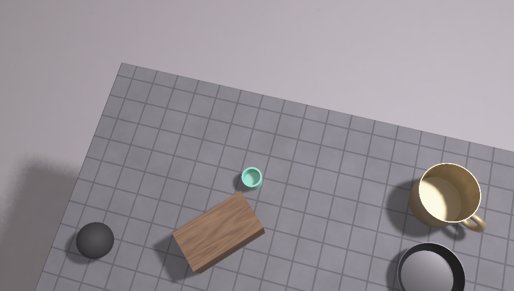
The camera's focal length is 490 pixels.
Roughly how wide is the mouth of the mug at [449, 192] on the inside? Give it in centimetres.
8
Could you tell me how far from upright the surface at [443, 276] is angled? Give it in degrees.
90
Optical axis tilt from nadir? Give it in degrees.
18
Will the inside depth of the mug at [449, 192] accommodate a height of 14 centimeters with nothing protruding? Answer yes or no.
no
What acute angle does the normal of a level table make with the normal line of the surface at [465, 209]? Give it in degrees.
87
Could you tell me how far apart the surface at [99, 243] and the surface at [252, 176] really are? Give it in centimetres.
24
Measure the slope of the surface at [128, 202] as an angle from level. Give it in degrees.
0
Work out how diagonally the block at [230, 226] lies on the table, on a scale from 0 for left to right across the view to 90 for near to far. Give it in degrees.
32
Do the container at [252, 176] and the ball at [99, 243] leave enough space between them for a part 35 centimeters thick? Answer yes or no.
no
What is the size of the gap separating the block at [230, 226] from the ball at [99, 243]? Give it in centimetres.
9
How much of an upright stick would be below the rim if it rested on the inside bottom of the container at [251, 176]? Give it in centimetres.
2
